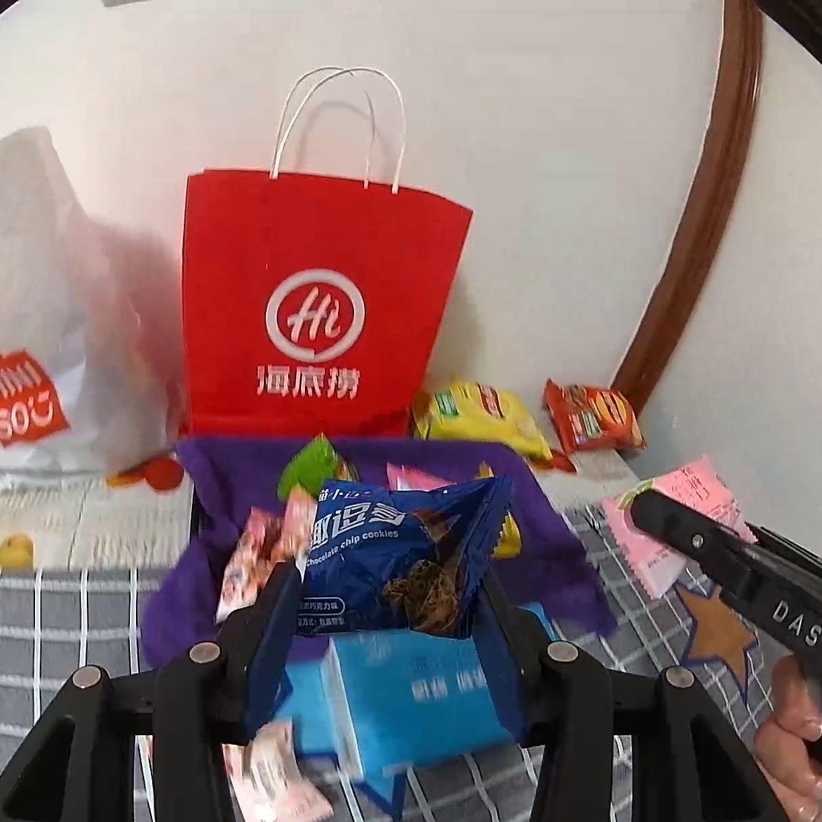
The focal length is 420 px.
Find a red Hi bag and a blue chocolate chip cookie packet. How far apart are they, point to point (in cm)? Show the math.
Red Hi bag: at (316, 284), depth ≈ 31.2 cm
Blue chocolate chip cookie packet: at (390, 560), depth ≈ 11.5 cm
Offset in the image plane ≈ 18.5 cm
Depth offset = 31.2 − 11.5 = 19.7 cm
Straight-line distance = √(offset in the image plane² + depth offset²) = √(18.5² + 19.7²) = 27.0 cm
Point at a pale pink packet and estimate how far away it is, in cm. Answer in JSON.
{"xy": [693, 484], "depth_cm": 15.3}
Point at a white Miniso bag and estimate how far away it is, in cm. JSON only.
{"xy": [31, 365], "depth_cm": 22.8}
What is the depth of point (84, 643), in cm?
22.1
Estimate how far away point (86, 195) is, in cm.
26.0
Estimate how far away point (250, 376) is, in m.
0.356
